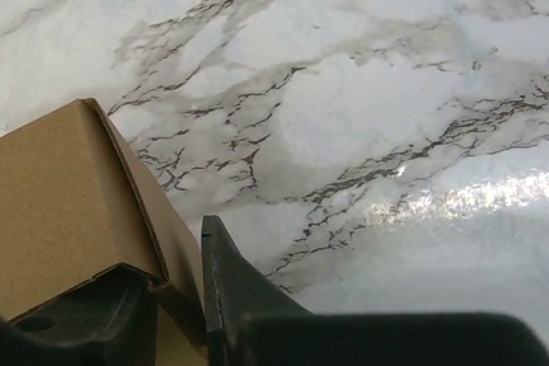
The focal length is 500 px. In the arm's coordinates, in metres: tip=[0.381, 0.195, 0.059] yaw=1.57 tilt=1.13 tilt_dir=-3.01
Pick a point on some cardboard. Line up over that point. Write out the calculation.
Cardboard: at (54, 205)
Going straight down, the gripper lands at: (182, 230)
Error right in the image: about -0.014 m
Error up in the image: about 0.001 m
Image right, in the arm's axes = (cos(yaw), sin(yaw)) = (cos(1.57), sin(1.57)) = (0.001, 1.000)
Image up, in the arm's axes = (-sin(yaw), cos(yaw)) = (-1.000, 0.001)
Move = error right * image right + error up * image up = -0.014 * (0.001, 1.000) + 0.001 * (-1.000, 0.001) = (-0.001, -0.014) m
Target = tip + move = (0.381, 0.195) + (-0.001, -0.014) = (0.380, 0.181) m
Distance to move = sqrt((-0.001)^2 + (-0.014)^2) = 0.014 m
Lined up to begin with (within 0.02 m)? 0.014 < 0.02, so yes
